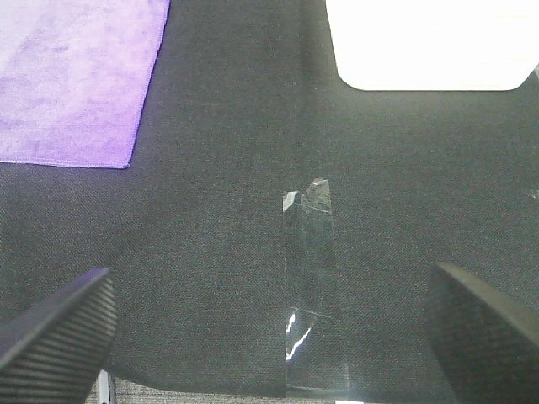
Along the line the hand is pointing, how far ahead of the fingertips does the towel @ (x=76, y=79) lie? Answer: The approach depth from the fingertips to the towel @ (x=76, y=79) is about 385 mm.
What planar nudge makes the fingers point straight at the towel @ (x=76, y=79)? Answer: To center the towel @ (x=76, y=79) on the tool axis, the gripper moves 206 mm left and 16 mm up.
